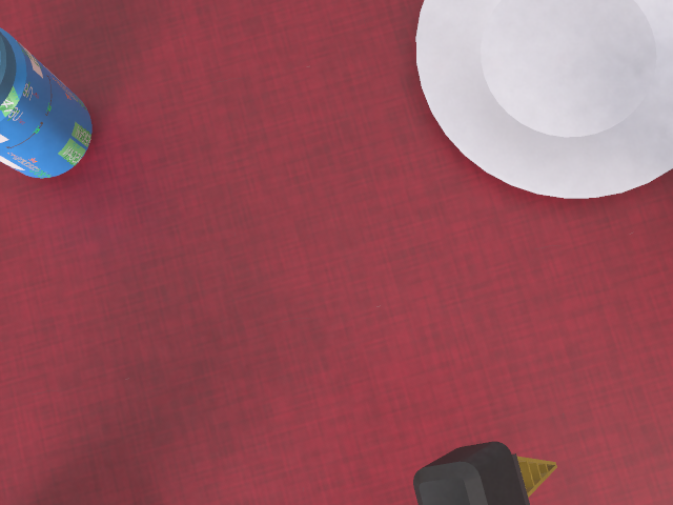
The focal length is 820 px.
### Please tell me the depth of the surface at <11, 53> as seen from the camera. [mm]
419 mm

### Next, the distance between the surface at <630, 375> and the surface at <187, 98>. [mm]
325 mm

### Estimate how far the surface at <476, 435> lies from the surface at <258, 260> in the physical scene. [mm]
170 mm

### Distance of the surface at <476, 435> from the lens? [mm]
491 mm

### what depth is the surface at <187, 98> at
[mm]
532 mm

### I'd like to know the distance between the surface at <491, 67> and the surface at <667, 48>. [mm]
109 mm

